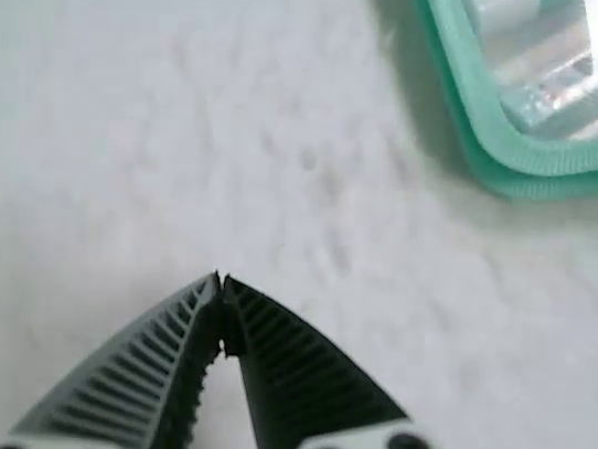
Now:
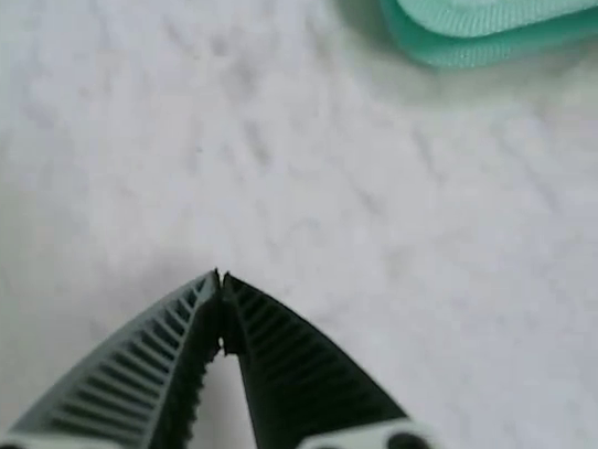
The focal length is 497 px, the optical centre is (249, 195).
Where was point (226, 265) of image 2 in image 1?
hidden
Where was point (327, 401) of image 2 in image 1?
on the gripper
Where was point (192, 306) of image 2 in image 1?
on the gripper
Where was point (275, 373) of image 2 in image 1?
on the gripper
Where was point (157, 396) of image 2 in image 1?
on the gripper
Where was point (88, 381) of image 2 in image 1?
on the gripper
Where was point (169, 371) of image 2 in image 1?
on the gripper
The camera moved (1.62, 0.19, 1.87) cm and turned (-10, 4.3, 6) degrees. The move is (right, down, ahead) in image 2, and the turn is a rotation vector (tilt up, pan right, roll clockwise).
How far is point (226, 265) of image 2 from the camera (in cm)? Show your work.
In image 1: hidden, so can't triangulate
Estimated depth ~ 16.4 cm
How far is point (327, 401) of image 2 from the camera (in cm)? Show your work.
In image 1: it moves with the camera, so can't triangulate
Estimated depth ~ 9.0 cm
